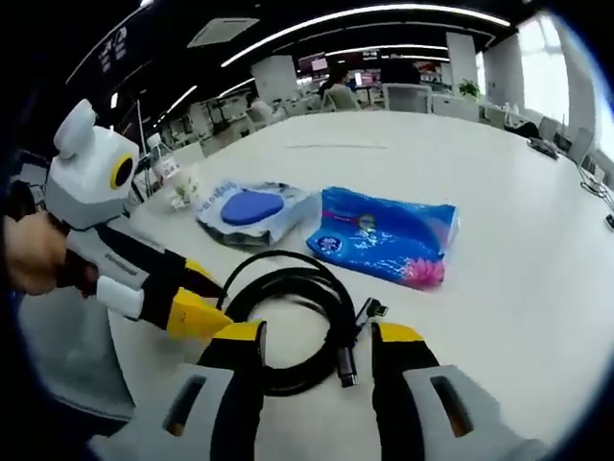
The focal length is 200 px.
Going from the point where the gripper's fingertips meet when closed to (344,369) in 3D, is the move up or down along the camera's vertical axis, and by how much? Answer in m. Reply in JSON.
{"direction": "down", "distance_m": 0.020}

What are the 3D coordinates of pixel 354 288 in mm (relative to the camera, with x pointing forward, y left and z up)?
(160, -31, -45)

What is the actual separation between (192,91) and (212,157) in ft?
18.380

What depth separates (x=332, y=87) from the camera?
2.095 m

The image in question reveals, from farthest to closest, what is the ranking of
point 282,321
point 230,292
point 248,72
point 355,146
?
1. point 248,72
2. point 355,146
3. point 230,292
4. point 282,321

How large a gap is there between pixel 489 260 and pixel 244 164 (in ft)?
1.774

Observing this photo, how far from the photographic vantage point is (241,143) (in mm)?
777

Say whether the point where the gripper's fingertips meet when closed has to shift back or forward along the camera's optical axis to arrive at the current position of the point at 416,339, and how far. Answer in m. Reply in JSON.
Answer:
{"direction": "back", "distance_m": 0.052}

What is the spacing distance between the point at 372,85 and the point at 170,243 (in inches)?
139.31

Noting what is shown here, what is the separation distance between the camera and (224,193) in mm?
330

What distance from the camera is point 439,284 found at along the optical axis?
0.466 feet

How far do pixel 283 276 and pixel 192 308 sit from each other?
8.4 cm

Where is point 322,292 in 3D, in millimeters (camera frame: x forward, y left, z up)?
(151, -5, -45)

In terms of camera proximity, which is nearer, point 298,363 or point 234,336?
point 234,336

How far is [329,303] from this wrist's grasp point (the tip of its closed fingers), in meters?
0.016

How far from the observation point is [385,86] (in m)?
1.366

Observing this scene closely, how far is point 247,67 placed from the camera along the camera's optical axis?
3926 millimetres

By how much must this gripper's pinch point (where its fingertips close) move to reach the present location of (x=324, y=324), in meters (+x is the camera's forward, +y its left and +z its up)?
(0.013, 0.005, -0.012)

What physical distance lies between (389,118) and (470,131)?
319 mm

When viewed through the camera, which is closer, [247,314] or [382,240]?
[247,314]

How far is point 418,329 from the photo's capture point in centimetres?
12.0

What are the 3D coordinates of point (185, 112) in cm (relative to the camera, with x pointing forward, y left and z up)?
(400.2, 364.5, 337.6)

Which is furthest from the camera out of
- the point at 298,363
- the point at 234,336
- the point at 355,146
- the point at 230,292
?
the point at 355,146

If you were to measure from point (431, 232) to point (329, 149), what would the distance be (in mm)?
349

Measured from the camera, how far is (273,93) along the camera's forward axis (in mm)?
4578

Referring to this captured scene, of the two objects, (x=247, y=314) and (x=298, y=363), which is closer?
(x=298, y=363)

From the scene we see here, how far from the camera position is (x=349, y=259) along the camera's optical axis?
0.177 metres
